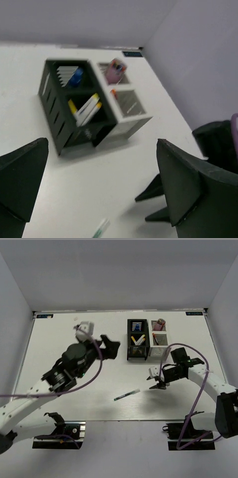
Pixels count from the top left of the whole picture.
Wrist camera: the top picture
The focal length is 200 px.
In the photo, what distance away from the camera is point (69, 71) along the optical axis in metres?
0.477

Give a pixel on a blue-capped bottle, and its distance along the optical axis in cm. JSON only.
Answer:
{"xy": [75, 77], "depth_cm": 41.9}

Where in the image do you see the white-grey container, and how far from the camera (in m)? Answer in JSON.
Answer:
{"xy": [124, 101], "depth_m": 0.535}

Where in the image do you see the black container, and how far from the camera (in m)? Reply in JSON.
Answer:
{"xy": [70, 106], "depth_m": 0.399}

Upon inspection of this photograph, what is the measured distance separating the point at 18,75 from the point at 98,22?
343 millimetres

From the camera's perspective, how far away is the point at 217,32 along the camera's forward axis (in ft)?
2.184

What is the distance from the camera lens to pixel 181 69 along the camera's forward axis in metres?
0.796

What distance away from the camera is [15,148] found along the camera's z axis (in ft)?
1.386

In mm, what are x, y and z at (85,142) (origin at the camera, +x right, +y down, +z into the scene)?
(-87, 61, 501)

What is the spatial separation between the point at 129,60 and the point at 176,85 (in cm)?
22.0

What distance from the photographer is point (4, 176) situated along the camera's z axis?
0.086 m

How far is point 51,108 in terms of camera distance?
44.7 cm

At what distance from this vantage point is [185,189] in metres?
0.094

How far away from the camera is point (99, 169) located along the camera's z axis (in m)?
0.490

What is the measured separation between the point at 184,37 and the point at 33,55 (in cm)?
55.6

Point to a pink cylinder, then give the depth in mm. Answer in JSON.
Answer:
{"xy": [114, 72], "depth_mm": 497}

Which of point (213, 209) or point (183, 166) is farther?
point (183, 166)

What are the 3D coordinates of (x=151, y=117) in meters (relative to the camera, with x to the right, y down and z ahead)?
(0.079, -0.003, 0.491)

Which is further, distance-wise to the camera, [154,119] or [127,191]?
[154,119]

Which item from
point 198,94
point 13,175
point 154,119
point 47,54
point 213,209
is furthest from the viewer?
point 198,94

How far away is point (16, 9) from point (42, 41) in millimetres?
139

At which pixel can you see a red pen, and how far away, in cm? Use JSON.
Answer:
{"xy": [113, 92], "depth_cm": 46.2}
